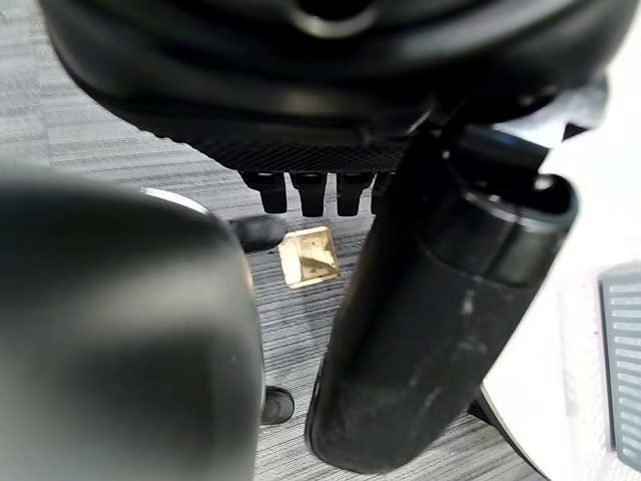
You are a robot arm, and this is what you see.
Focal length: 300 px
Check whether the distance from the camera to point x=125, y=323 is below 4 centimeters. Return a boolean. false
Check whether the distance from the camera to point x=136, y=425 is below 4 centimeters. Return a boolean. false
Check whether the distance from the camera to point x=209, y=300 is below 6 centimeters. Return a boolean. false
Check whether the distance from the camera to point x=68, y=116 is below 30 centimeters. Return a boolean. false
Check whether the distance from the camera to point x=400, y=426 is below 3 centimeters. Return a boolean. false
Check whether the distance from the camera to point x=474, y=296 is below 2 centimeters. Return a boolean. false
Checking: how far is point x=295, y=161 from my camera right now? 8.4 centimeters
